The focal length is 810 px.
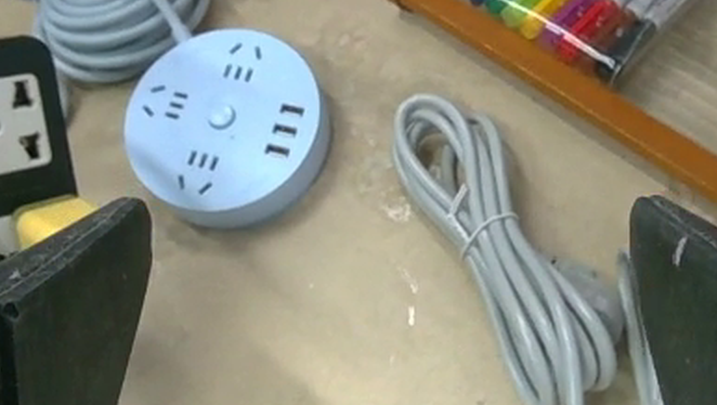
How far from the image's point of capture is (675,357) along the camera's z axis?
4.96 inches

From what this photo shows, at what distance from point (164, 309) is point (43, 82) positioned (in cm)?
16.5

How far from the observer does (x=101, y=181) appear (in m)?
0.476

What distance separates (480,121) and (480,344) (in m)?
0.111

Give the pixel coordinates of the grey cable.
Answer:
[506, 266]

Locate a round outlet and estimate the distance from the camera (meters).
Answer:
[227,127], 0.432 meters

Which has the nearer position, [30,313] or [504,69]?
[30,313]

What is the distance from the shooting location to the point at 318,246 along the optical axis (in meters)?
0.427

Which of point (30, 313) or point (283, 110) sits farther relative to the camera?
point (283, 110)

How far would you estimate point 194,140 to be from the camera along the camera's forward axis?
43.2cm

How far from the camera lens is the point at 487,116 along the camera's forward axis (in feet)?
1.341

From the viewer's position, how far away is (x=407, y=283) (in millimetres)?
406

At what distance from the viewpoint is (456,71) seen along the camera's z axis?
0.459m

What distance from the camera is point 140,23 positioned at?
0.478m

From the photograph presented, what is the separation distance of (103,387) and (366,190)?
1.018 feet

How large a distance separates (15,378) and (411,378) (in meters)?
0.296

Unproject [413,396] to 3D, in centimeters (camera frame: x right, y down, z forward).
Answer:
(2.6, 8.9, 38.0)

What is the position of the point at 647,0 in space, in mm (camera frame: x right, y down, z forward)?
(154, -107, 415)

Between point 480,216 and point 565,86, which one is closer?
point 480,216
